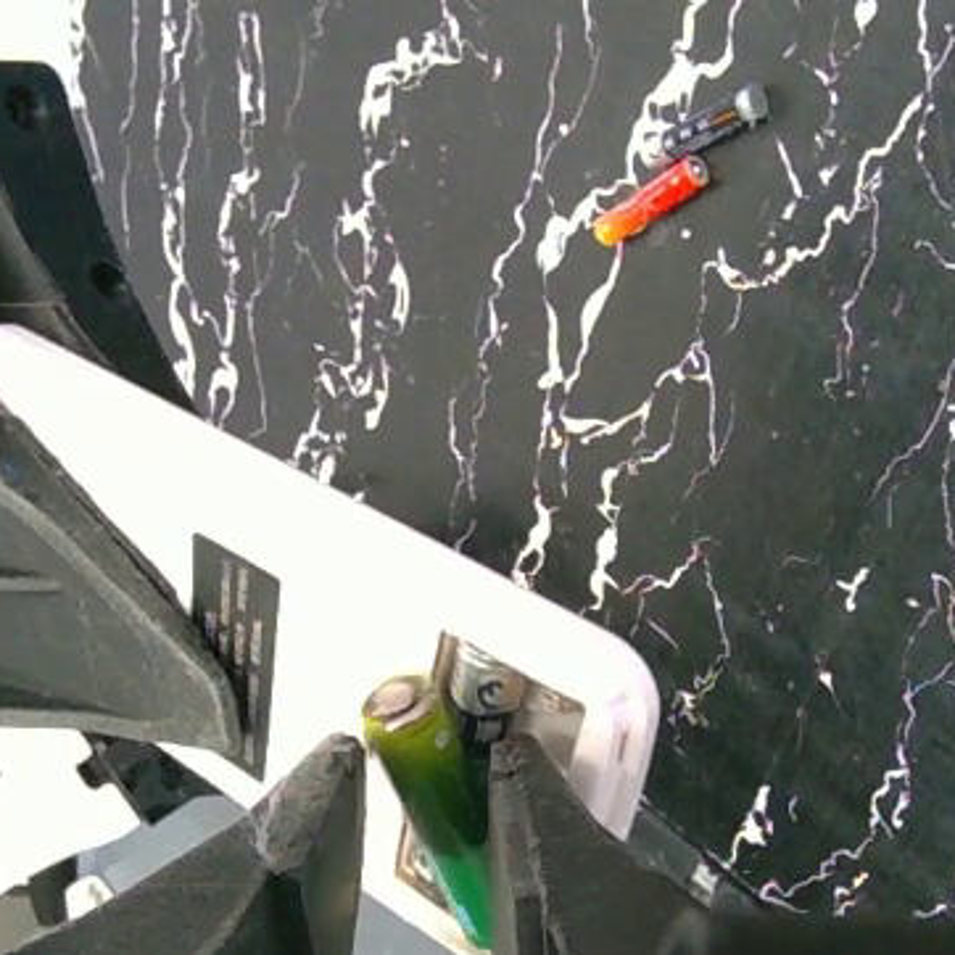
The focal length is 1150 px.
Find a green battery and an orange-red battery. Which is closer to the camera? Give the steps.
Green battery: at (410, 737), depth ≈ 14.3 cm
Orange-red battery: at (684, 178), depth ≈ 35.2 cm
Compare the depths: 14.3 < 35.2
Closer to the camera: green battery
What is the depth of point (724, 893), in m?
0.442
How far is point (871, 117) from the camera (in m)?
0.312
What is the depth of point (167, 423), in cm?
16.5
